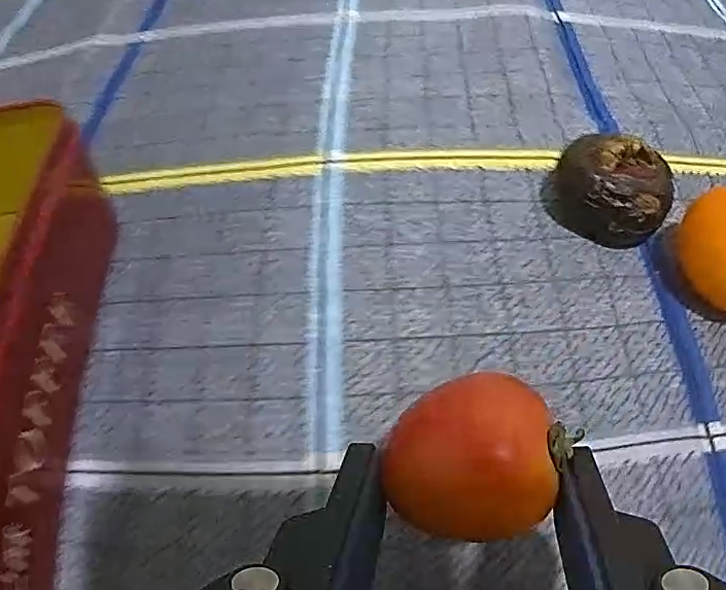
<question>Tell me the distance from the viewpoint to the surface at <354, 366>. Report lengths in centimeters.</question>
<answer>~17.1 centimeters.</answer>
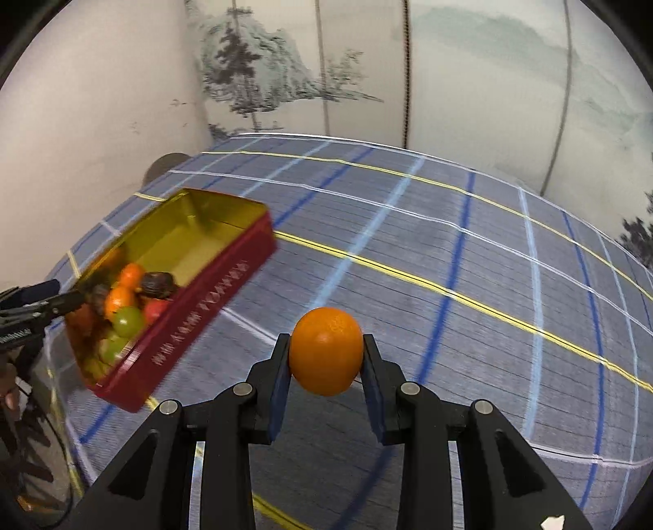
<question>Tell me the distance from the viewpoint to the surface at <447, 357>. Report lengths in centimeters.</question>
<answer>~16.8 centimeters.</answer>
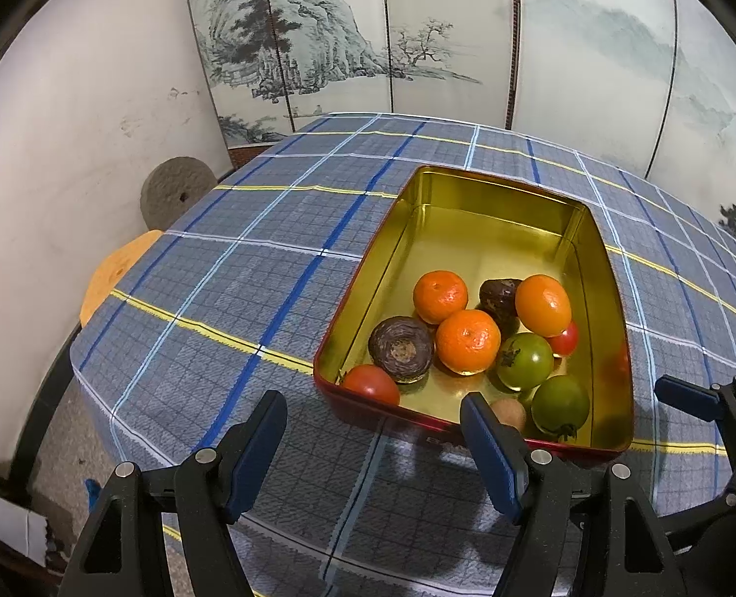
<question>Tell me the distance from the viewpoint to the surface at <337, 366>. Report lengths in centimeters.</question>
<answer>~17.9 centimeters.</answer>
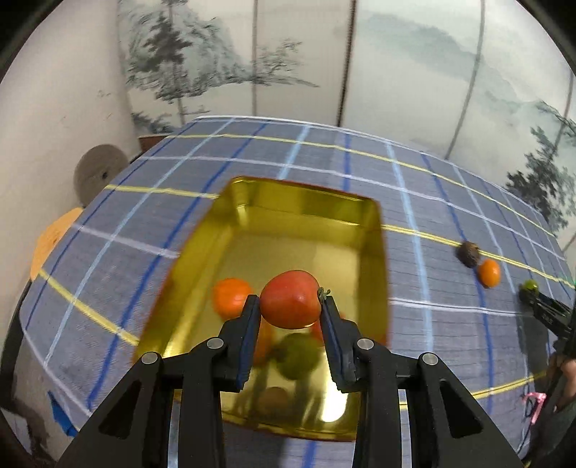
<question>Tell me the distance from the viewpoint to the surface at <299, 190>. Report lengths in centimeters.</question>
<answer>~25.2 centimeters.</answer>
